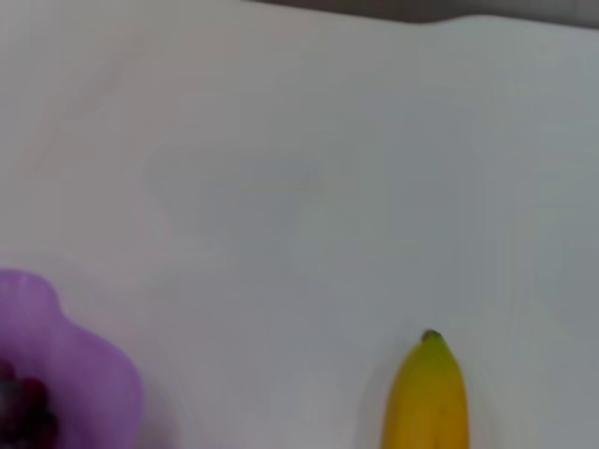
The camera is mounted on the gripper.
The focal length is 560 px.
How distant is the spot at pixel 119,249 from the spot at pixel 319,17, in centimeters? 25.2 cm
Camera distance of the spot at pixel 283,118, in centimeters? 38.4 cm
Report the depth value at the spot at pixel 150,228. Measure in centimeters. 33.2 cm
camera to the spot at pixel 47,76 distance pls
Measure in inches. 16.4 in
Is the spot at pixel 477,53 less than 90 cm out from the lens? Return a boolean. True
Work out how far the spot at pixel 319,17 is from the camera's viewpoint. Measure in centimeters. 45.5 cm
